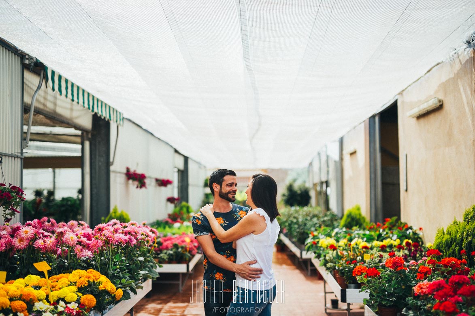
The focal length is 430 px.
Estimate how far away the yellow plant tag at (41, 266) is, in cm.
261.5
